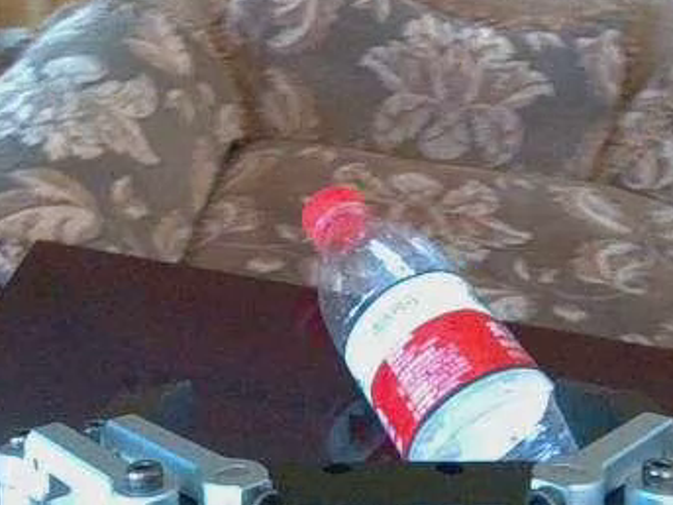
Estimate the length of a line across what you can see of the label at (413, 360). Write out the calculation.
Real size ≈ 5.8 cm
Opposite edges: (365, 393), (487, 311)
Apparent size = √((487 - 365)² + (393 - 311)²) = 147 px
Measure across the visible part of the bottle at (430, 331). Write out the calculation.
Real size ≈ 5.8 cm
Opposite edges: (361, 388), (474, 297)
Apparent size = √((474 - 361)² + (388 - 297)²) = 145 px
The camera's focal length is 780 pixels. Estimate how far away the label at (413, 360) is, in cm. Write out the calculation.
Distance = focal length × real size / apparent size = 780 × 5.8 / 147 = 30.8 cm
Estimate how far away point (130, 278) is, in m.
0.384
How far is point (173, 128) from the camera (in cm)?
102.7
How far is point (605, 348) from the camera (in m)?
0.389
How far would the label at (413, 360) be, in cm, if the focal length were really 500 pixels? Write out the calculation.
Distance = focal length × real size / apparent size = 500 × 5.8 / 147 = 19.7 cm
